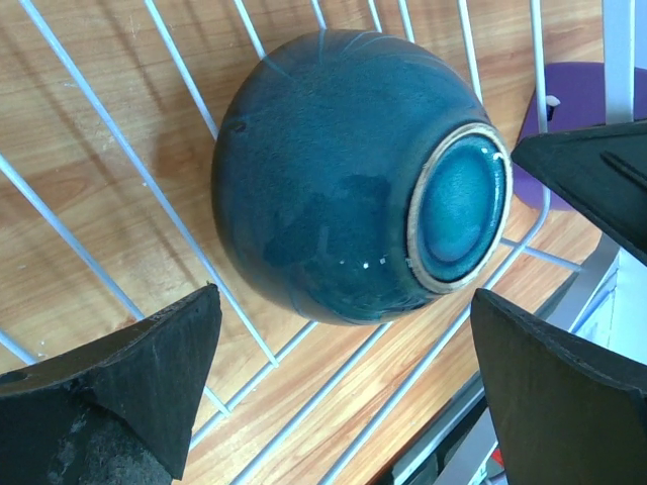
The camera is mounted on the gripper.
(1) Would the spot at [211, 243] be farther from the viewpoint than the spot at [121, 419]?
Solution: Yes.
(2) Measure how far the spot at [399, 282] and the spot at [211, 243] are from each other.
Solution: 0.092 meters.
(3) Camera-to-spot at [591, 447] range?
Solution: 0.074 meters.
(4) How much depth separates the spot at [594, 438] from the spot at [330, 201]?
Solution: 0.060 meters.
